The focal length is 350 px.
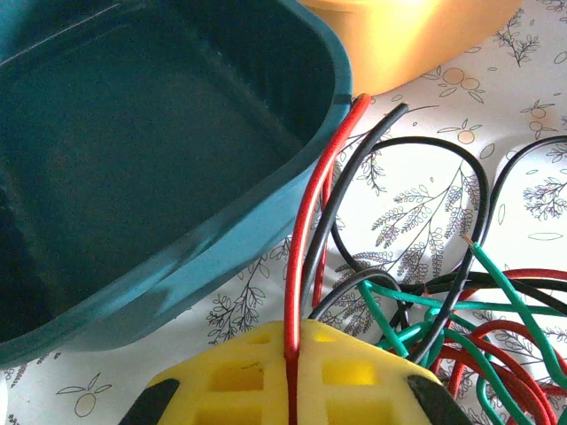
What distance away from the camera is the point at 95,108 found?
0.206 meters

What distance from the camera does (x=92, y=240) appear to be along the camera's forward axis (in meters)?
0.166

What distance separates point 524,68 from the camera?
0.615 feet

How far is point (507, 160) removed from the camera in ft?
0.537

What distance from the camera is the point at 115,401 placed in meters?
0.135

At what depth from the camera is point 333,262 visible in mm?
151

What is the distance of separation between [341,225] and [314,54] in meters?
0.073

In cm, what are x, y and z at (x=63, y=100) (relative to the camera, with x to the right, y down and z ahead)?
(-13.9, -7.0, 21.2)

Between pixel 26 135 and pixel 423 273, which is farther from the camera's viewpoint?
pixel 26 135

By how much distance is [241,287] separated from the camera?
0.492 feet

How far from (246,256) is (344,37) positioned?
0.337 ft

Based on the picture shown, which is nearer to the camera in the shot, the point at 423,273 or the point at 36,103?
the point at 423,273

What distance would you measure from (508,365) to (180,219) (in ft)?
0.467

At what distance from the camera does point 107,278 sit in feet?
0.513

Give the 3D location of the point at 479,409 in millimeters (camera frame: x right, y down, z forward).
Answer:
(68, 70, 121)

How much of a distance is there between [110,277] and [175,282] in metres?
0.069

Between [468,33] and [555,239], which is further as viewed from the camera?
[468,33]
